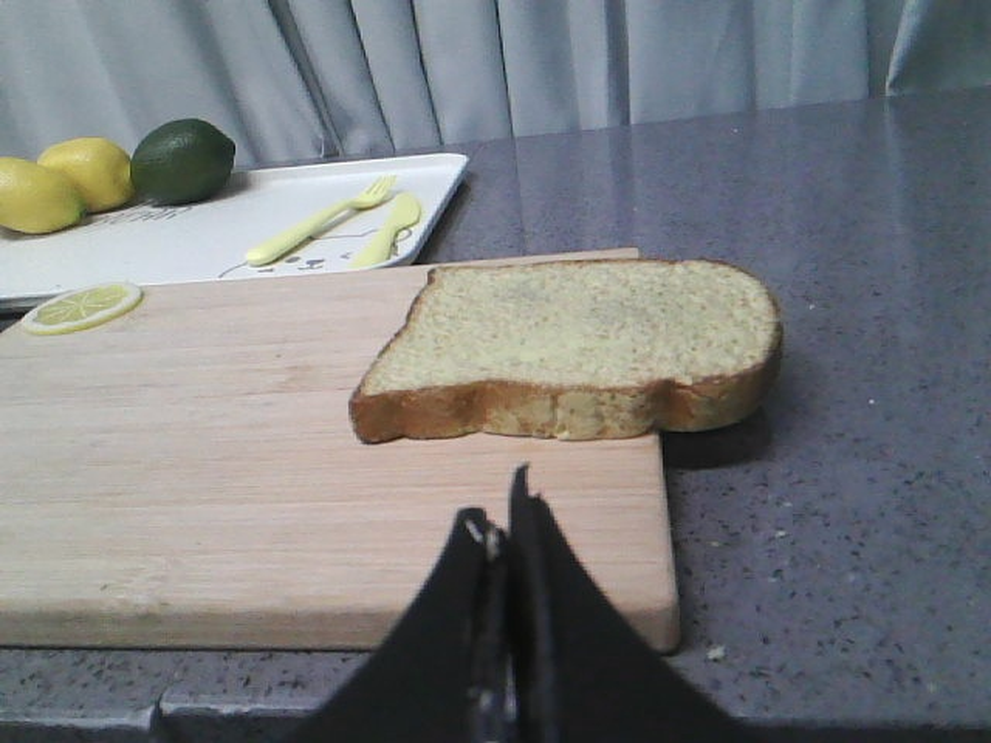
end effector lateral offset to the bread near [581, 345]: 3 cm to the right
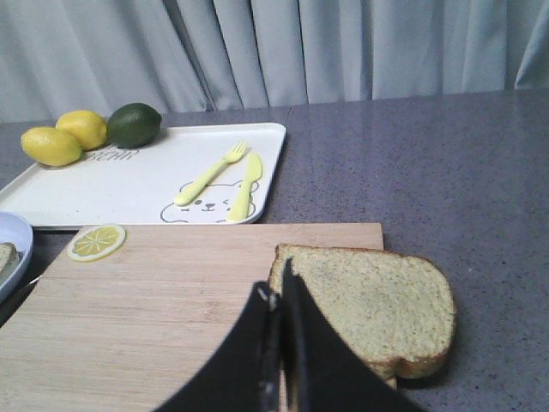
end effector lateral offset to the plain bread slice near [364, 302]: 7 cm to the right
